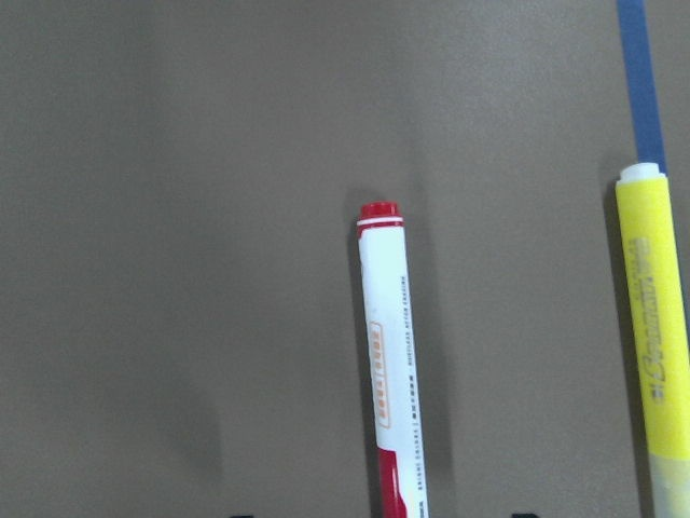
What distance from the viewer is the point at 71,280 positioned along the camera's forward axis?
0.181m

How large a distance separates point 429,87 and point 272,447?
0.142 m

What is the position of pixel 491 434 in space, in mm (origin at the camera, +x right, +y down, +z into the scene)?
(53, 62, 180)

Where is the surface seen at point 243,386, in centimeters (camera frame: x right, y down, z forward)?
(-3.7, 4.5, 18.0)

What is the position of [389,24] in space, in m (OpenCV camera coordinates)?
(0.016, -0.087, 0.184)

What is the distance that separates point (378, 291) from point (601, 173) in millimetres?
93

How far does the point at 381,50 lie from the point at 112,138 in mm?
103

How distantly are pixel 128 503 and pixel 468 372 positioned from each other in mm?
130

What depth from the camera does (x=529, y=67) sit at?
0.184 m

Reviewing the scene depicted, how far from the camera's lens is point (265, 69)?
18.3 centimetres

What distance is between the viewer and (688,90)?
0.183 m

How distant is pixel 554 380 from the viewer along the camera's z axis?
0.592 ft

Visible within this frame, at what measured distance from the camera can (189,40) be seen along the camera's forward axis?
0.184 m

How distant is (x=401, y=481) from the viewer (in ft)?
0.550

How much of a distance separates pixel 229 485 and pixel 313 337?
61 mm

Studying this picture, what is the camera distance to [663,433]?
0.552ft

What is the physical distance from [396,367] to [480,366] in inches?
1.33

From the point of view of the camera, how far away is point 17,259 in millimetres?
181
